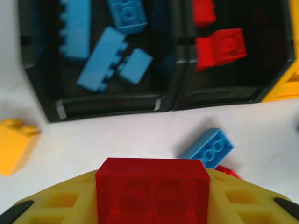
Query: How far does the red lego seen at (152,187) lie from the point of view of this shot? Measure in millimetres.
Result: I'd estimate 71mm.
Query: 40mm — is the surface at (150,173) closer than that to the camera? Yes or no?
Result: no
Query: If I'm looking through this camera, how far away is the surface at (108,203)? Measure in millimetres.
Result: Somewhere near 71mm.
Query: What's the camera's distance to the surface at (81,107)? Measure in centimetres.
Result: Estimated at 16cm.
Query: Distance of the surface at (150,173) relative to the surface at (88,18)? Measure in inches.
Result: My estimate is 6in.
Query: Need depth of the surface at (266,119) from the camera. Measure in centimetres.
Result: Close to 27cm.
